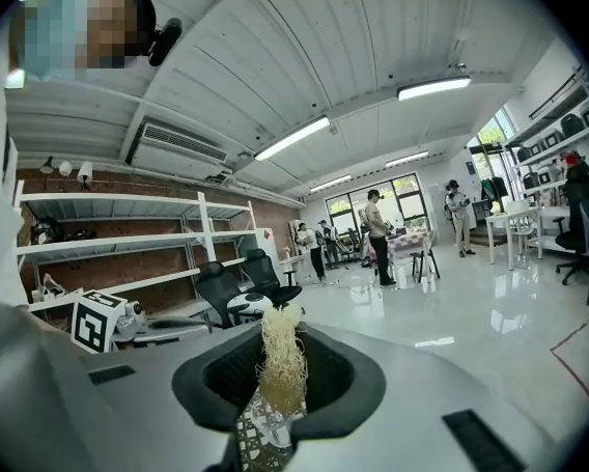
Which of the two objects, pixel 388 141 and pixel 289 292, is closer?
pixel 289 292

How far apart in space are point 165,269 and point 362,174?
5.778m

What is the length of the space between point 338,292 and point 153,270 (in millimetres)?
2980

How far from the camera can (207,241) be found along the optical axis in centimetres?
179.2

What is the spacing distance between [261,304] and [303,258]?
3192 millimetres

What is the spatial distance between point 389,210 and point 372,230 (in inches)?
129.98

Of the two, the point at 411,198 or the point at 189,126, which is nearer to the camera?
the point at 189,126

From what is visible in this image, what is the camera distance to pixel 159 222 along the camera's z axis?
1737 millimetres

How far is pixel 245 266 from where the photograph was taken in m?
2.229

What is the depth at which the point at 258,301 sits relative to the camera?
1254 millimetres

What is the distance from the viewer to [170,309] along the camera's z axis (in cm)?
148.6

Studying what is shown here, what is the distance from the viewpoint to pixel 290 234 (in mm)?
5074

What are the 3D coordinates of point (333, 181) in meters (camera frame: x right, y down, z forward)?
(1.075, -1.511, 4.166)

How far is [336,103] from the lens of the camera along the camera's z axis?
189.7 cm

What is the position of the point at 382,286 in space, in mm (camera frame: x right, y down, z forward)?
(1539, 866, 2479)

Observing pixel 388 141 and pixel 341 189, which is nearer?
pixel 388 141

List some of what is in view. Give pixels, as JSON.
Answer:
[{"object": "pale scrubber", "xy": [281, 367]}]

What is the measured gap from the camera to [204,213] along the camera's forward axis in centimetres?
182.6
